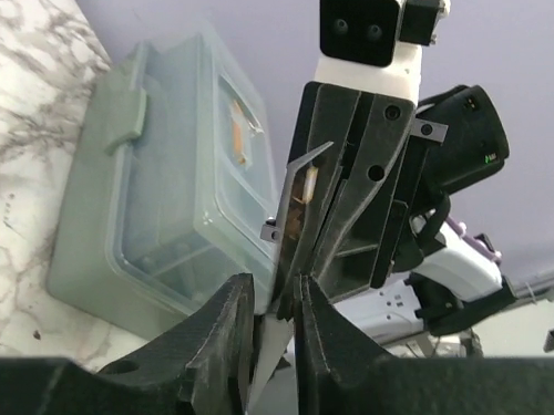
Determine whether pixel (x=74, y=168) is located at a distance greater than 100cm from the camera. No.
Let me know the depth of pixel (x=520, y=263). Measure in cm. 86.8
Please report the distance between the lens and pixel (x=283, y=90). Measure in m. 0.792
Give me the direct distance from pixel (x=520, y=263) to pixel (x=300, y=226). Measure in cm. 83.8
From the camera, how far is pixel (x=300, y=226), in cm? 19.8
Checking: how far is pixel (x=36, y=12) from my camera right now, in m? 0.662
